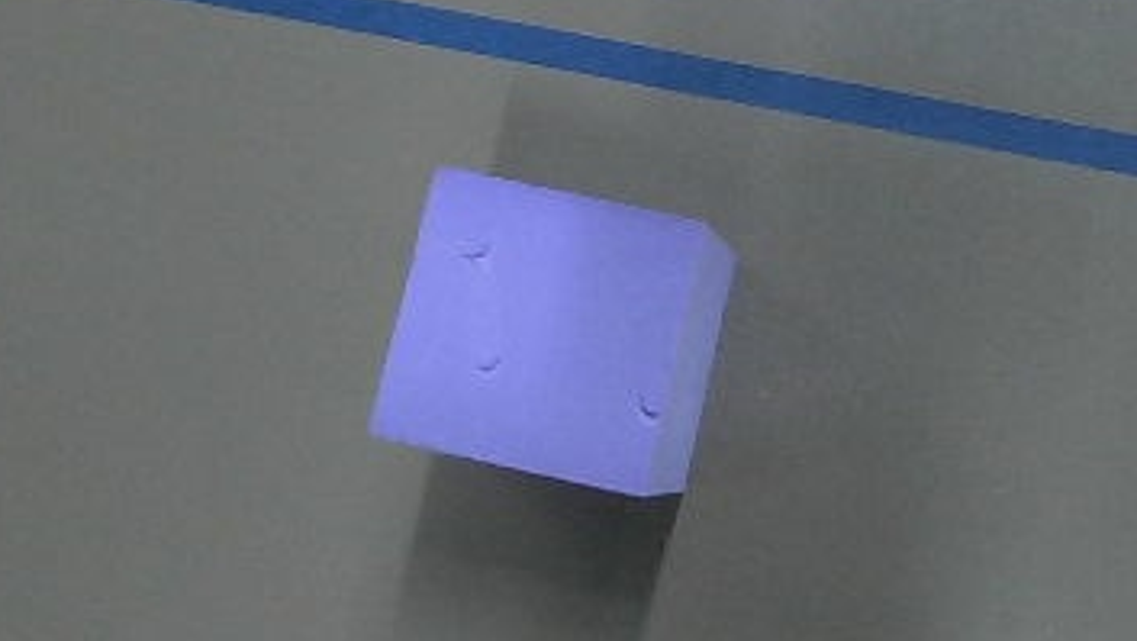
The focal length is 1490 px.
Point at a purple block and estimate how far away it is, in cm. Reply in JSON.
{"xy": [562, 314], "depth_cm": 31.6}
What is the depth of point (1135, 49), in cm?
37.2
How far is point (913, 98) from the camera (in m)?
0.38
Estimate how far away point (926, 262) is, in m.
0.37
